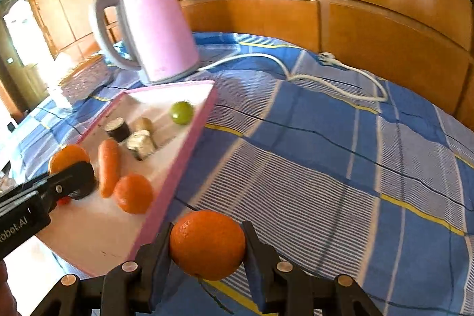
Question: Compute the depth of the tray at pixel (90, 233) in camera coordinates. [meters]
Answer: It's roughly 0.197 m from the lens.

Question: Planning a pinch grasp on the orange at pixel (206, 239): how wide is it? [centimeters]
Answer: Looks like 3.8 cm.

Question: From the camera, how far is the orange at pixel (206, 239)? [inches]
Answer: Around 3.6 in.

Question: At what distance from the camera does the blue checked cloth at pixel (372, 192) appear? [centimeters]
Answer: The depth is 17.0 cm.

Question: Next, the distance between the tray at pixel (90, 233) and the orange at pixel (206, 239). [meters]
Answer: Around 0.169 m.

